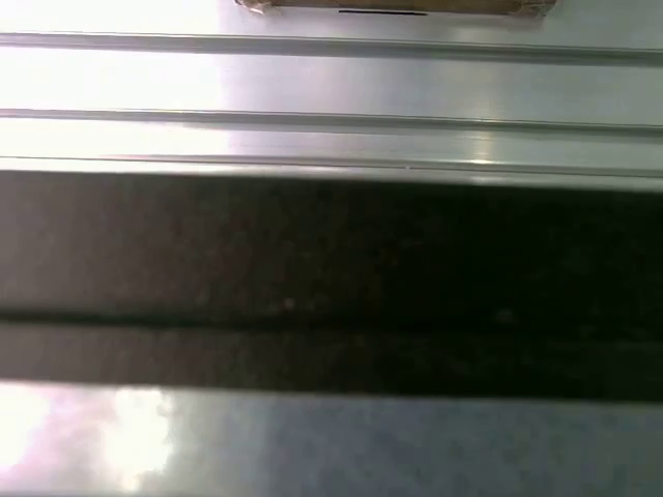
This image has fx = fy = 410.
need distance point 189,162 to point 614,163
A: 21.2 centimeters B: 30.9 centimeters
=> A
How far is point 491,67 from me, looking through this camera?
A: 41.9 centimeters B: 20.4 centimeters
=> B
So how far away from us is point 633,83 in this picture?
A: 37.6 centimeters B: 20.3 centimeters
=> B
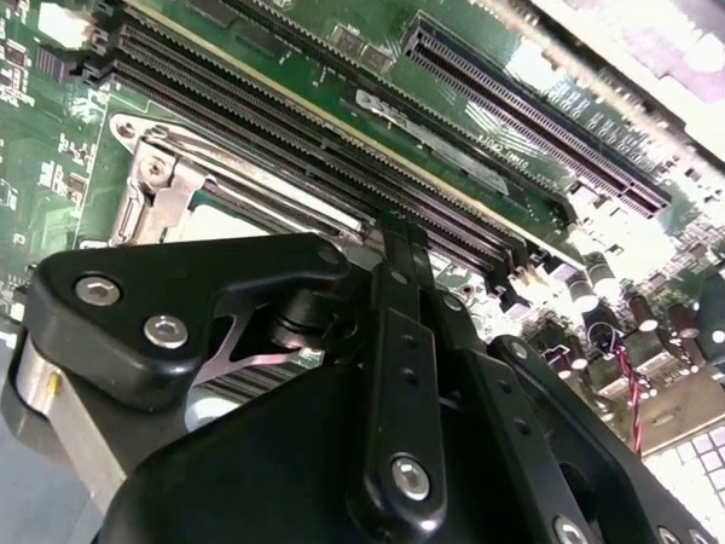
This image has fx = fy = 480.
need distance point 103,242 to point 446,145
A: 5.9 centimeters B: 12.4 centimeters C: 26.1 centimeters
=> B
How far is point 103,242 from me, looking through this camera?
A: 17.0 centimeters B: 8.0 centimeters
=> A
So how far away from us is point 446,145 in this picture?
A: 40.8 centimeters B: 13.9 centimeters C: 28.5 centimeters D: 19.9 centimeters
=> B
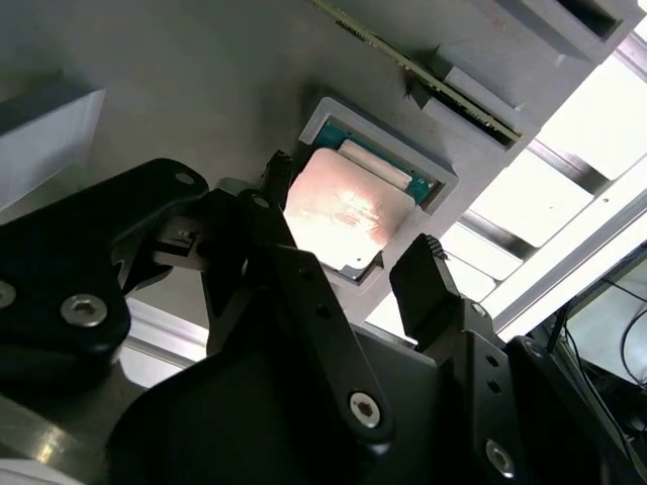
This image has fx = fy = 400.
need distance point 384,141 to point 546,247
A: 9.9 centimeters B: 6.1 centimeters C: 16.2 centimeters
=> A
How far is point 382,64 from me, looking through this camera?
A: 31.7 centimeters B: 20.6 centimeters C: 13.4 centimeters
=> C
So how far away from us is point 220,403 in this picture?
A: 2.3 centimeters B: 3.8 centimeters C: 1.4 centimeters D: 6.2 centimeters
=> D
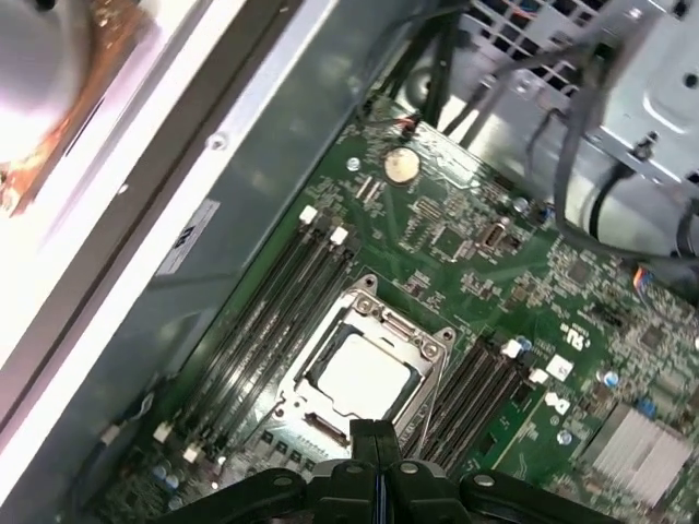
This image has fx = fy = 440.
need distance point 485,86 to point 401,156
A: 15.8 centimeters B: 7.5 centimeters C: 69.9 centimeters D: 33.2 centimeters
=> B
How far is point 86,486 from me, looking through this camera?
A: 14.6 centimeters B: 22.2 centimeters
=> B
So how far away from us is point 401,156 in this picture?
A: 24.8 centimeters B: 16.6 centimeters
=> A
